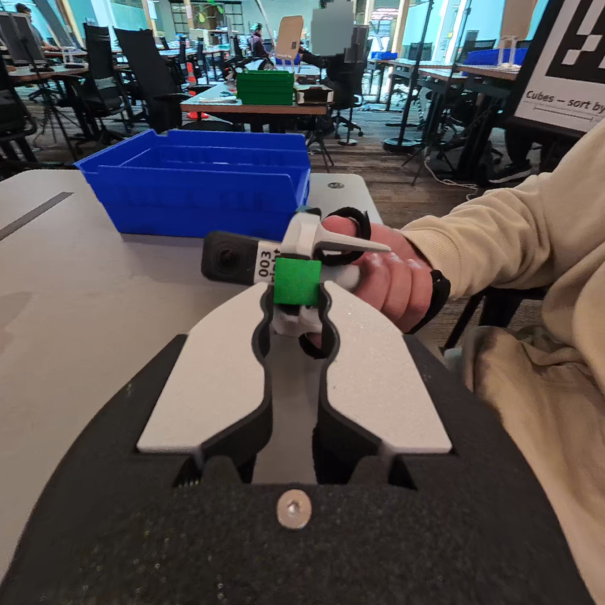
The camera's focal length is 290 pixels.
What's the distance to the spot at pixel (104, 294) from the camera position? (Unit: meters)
~0.337 meters
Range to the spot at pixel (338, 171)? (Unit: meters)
~2.917 meters
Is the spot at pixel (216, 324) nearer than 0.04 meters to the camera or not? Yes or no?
No
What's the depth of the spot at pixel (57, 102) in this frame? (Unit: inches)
~126.7 inches
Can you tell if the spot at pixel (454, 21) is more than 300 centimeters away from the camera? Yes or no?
Yes
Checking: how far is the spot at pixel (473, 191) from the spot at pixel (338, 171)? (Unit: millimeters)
~1226 millimeters
